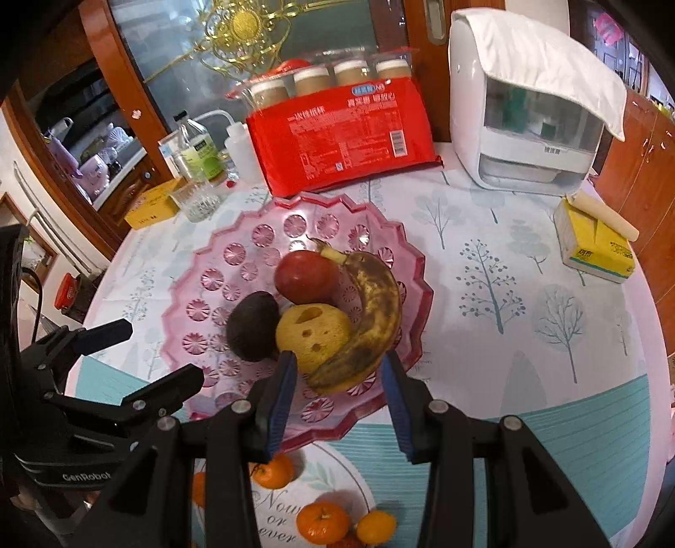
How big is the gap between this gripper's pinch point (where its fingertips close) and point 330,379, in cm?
5.8

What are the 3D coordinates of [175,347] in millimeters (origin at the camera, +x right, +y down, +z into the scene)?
(-173, 61, 228)

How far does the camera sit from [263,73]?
29.1 centimetres

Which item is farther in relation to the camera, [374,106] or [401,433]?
[374,106]

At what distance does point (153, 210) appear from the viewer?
469mm

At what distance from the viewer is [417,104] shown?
12.34 inches

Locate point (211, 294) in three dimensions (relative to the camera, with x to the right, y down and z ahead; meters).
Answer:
(-0.155, 0.005, 0.287)

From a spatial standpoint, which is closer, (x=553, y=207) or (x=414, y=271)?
(x=414, y=271)

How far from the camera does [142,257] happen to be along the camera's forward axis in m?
0.436

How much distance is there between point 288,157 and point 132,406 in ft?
1.206

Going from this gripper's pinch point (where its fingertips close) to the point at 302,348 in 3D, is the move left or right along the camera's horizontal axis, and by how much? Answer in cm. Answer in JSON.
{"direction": "left", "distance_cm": 3.0}

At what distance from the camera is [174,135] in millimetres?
466

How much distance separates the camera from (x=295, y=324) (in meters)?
0.218

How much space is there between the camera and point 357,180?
0.408m

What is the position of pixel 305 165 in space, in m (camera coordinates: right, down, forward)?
(-0.051, -0.189, 0.356)

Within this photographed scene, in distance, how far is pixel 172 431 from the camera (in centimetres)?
5.9

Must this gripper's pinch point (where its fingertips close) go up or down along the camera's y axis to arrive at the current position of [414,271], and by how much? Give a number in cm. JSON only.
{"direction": "up", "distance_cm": 5.3}

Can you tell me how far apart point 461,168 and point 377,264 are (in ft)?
1.033

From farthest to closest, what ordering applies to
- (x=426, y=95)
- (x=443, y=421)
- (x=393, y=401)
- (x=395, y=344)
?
1. (x=426, y=95)
2. (x=395, y=344)
3. (x=393, y=401)
4. (x=443, y=421)

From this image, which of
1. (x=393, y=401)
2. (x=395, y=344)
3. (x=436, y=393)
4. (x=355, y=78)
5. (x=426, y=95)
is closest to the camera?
(x=393, y=401)

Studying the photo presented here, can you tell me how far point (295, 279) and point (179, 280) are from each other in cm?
15.2

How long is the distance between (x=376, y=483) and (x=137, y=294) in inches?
19.13

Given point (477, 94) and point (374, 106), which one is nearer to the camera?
point (477, 94)

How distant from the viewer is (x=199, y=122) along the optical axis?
41.1 centimetres

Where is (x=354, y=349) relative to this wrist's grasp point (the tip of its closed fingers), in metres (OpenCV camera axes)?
(0.011, 0.007, 0.056)

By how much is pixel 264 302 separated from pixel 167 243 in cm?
34.5

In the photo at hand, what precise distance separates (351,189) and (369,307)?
263 mm
